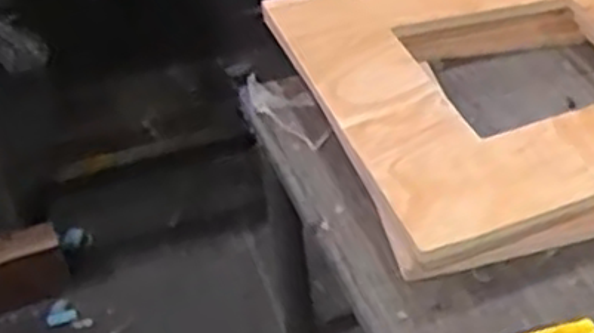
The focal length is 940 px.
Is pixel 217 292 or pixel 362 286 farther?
pixel 217 292

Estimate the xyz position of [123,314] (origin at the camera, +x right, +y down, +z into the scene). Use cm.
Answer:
(-27.5, 23.6, 155.2)

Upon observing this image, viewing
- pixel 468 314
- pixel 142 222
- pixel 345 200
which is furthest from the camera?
pixel 142 222

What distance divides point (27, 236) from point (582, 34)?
0.965 meters

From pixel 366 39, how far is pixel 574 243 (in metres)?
0.345

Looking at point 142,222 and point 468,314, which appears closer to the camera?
point 468,314

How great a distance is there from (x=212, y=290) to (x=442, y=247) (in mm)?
806

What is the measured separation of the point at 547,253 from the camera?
2.839ft

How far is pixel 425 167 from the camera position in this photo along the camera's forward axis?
0.878 metres

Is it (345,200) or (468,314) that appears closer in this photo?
(468,314)

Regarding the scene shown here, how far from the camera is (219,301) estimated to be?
5.010 feet

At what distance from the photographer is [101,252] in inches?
65.56

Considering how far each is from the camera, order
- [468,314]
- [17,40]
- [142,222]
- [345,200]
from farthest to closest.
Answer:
[142,222], [17,40], [345,200], [468,314]

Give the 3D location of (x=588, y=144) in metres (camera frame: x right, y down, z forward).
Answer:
(0.284, -0.021, 0.895)

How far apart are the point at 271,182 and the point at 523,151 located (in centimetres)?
46.4

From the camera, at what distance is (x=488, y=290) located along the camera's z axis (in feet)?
2.736

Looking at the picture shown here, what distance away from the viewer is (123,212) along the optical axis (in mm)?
1787

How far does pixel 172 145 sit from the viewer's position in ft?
6.269

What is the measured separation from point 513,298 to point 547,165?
0.449 ft

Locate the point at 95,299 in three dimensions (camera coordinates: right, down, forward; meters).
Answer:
(-0.327, 0.217, 1.589)

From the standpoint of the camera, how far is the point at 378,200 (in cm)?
86.7

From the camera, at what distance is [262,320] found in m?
1.479

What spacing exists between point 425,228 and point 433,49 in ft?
1.260
